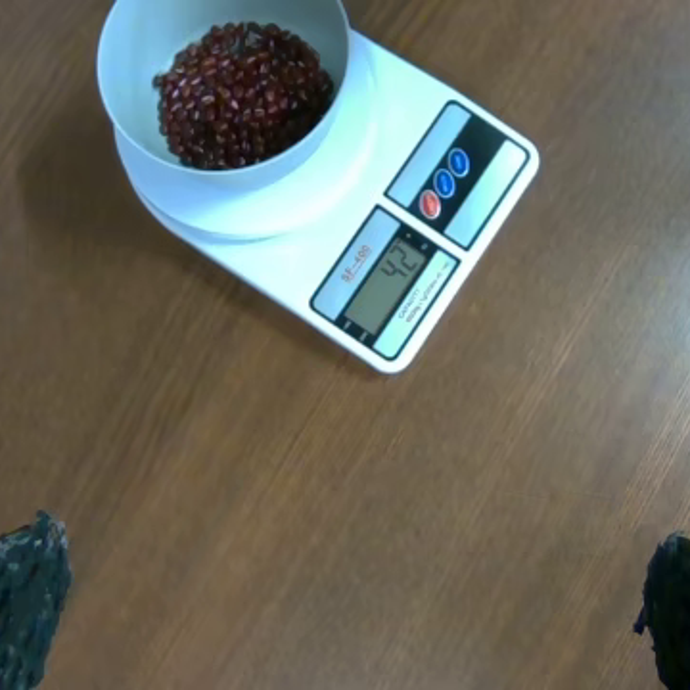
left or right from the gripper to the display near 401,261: right
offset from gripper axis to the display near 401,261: right by 1.9 centimetres and down by 3.6 centimetres
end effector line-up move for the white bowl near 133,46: left by 11.7 centimetres and up by 7.0 centimetres
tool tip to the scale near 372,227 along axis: 26.2 centimetres
